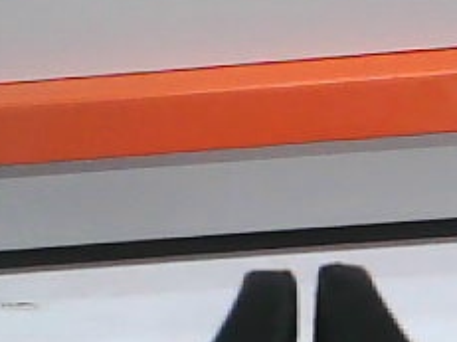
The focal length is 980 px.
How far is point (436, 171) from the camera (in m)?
0.34
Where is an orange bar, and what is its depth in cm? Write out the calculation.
Location: (266, 101)
Edges: (162, 71), (168, 152)
Span in the image = sqrt((168 - 162)^2 + (152 - 71)^2) = 81 px
Physical span ≈ 2.8 cm
Depth = focal length * physical span / span in the image = 980 * 2.8 / 81 = 33.9 cm
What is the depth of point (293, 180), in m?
0.34
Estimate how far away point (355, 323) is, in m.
0.10
